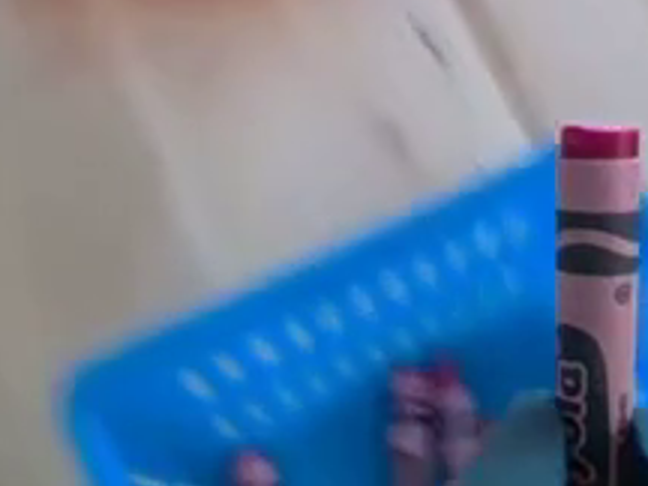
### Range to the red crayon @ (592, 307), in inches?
3.7 in.

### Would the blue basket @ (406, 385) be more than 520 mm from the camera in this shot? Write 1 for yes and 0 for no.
0

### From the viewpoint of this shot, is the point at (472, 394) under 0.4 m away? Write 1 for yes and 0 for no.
1

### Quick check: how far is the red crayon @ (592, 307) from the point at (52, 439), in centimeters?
Estimated: 16.7 cm.

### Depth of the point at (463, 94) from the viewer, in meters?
The depth is 0.258 m.

